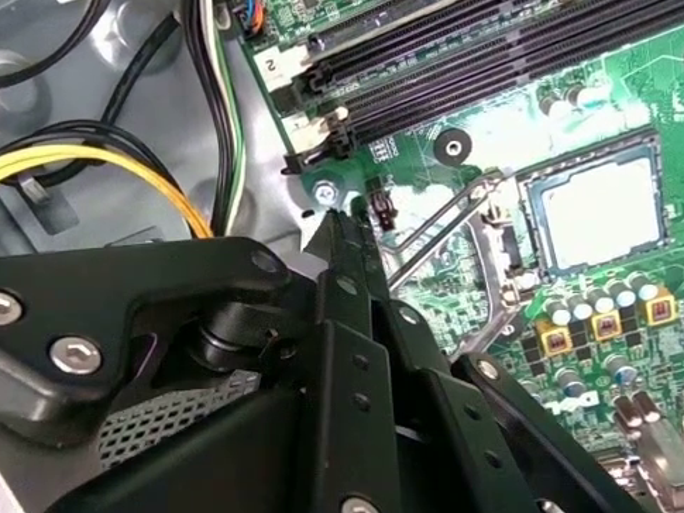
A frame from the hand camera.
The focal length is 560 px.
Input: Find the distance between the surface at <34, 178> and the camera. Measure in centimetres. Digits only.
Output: 19.2
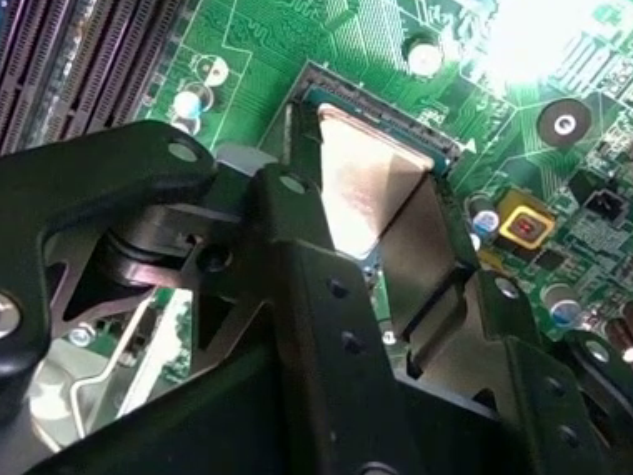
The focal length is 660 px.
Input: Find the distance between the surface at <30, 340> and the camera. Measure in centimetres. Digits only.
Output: 6.5
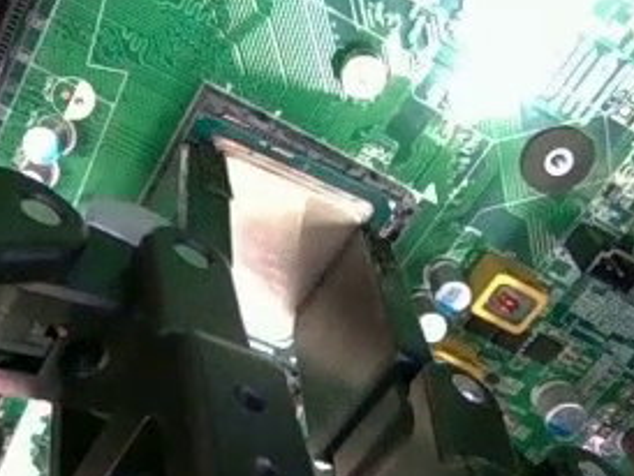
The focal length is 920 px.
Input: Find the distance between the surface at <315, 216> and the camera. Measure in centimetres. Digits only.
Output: 15.8
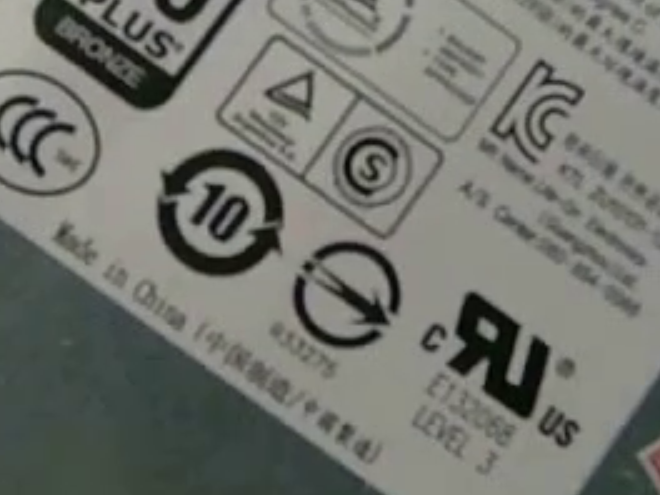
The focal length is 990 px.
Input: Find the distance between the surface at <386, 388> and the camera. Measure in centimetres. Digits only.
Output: 5.5
